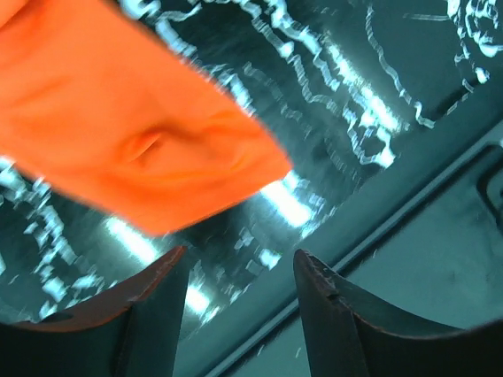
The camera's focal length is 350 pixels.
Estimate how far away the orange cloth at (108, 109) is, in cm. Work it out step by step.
True span ≈ 10.4 cm
Edge pixels: (57, 189), (155, 38)
Span in the image = √((155 - 57)² + (189 - 38)²) = 180 px
Distance from the camera = focal length · true span / span in the image = 350 · 10.4 / 180 = 20.2 cm
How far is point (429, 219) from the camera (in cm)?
24.6
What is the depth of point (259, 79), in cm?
21.4
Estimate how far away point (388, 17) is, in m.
0.22
